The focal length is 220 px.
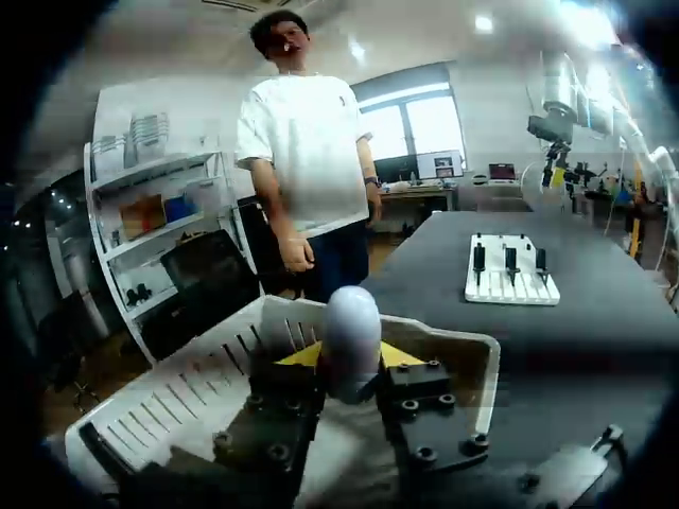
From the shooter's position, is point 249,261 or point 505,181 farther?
point 505,181

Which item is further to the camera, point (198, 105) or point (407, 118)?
point (407, 118)

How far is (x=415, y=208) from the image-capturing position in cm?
298.6

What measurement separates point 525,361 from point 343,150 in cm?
77.6

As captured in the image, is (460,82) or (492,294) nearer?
(492,294)

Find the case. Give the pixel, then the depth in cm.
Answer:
(350,337), 7.8 cm

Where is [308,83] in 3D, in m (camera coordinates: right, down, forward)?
(-0.152, -0.650, 0.625)

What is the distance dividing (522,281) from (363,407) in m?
0.298

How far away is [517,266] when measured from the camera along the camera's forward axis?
0.319m

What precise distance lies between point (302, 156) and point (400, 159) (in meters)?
2.282

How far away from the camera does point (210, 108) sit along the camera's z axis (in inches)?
65.07

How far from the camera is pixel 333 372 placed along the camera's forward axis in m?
0.085

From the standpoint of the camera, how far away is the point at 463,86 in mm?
1982

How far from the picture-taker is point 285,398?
0.218 ft

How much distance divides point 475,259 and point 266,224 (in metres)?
2.005

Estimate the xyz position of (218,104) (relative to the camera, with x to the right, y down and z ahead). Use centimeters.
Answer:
(-145.6, -171.9, 170.5)

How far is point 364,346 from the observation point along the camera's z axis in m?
0.079

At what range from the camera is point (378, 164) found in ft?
8.964
